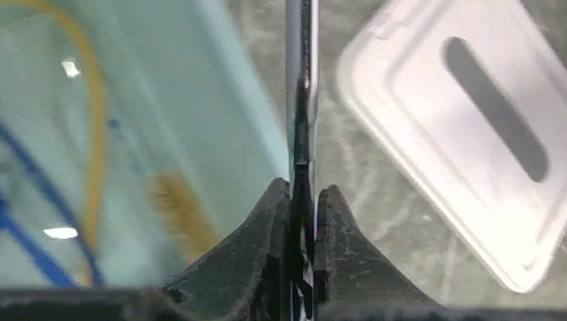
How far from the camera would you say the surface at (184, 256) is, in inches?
Approximately 13.8in
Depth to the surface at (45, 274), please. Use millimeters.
Approximately 323mm
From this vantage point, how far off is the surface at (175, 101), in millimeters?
Approximately 309mm
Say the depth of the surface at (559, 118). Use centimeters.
Approximately 53.3cm
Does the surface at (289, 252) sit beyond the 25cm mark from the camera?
No
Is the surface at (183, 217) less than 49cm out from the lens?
Yes
